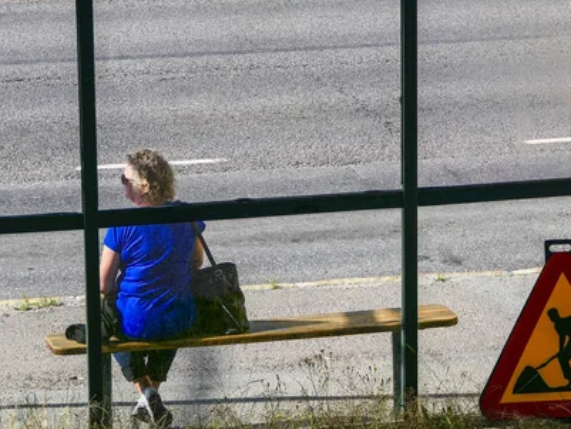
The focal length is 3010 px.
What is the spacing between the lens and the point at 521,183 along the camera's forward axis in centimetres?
1238

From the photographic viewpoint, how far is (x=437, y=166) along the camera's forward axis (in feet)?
57.6

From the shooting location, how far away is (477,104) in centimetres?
1410

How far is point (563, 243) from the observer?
41.5 ft

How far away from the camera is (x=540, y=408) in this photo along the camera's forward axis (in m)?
12.5

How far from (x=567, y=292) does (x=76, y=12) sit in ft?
7.85

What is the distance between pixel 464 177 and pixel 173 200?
4.98 meters

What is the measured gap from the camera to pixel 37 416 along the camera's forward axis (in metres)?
12.0

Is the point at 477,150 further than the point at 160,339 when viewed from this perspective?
Yes

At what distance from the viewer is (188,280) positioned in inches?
496

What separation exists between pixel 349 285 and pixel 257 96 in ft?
6.48

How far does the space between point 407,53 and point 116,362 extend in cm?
229

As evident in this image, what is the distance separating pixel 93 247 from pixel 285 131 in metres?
3.99

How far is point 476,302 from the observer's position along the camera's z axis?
16417 millimetres

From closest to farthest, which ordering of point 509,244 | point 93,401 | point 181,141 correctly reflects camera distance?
point 93,401, point 181,141, point 509,244

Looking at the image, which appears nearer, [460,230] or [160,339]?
[160,339]

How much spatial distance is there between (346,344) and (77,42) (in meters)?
3.95

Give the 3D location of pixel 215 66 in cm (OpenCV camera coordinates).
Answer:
(-40, -85, 1725)

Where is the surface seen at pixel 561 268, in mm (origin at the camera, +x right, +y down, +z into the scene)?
(1131, 222, 12356)

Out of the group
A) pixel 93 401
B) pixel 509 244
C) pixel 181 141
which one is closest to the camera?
pixel 93 401

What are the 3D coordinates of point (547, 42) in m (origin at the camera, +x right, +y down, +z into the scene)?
(1.23, -0.81, 14.22)

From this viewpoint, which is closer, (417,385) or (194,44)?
(417,385)

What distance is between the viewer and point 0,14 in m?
14.3
